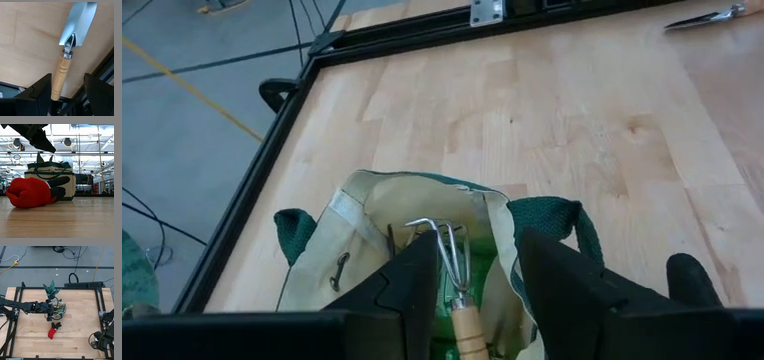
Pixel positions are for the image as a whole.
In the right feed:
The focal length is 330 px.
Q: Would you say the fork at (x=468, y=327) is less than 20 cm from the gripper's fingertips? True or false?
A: True
